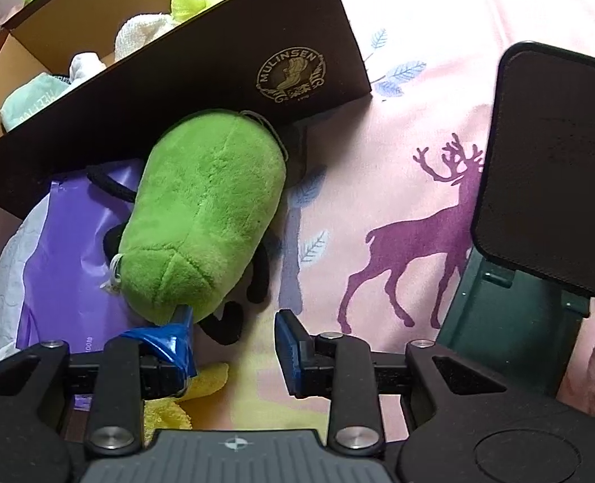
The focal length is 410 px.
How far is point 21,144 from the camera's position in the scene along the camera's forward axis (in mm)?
214

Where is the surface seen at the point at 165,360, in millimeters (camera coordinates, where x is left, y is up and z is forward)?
(31, -29, 94)

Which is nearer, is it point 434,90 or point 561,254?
point 561,254

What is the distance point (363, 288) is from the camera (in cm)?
22.0

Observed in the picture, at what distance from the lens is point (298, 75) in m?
0.236

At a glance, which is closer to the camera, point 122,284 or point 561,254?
point 561,254

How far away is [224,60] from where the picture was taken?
21.0cm

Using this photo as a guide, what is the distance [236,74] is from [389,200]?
0.369 feet

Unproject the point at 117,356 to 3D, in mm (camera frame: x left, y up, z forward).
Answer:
(37, -25, 80)

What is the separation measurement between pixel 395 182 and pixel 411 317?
3.16 inches

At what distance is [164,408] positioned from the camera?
7.47 inches

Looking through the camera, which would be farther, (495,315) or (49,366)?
(495,315)

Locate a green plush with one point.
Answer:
(205, 225)

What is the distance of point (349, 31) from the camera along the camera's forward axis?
0.711ft

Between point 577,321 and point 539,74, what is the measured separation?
0.125 m

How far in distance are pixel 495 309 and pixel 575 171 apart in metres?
0.091

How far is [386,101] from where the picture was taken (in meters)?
0.260

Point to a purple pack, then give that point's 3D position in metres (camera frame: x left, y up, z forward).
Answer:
(59, 264), at (0.128, -0.014, 0.202)

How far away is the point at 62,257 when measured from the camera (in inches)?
8.00

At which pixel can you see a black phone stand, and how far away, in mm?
(570, 180), 119 mm
